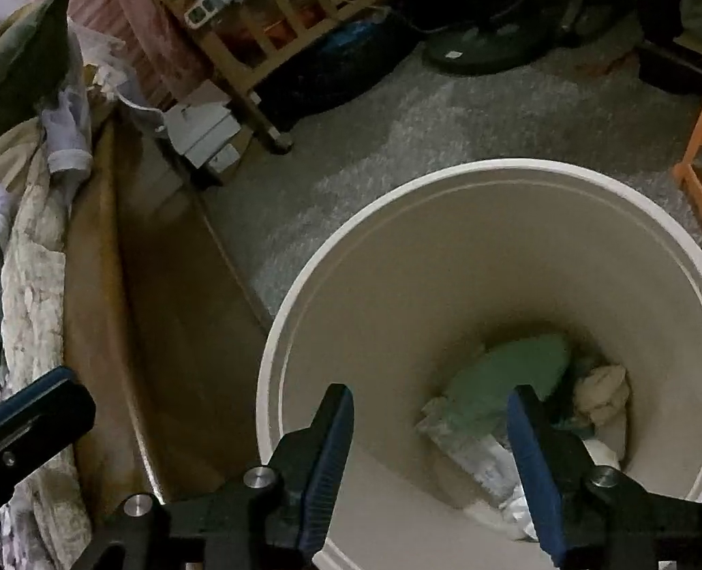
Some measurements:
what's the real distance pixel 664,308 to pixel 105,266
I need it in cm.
39.0 centimeters.

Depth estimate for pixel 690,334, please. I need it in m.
0.179 meters.

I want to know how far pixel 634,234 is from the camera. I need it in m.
0.209 meters.

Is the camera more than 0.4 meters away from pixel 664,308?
No.

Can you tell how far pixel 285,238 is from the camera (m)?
0.891 meters.

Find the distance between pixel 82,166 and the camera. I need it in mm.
401 millimeters.

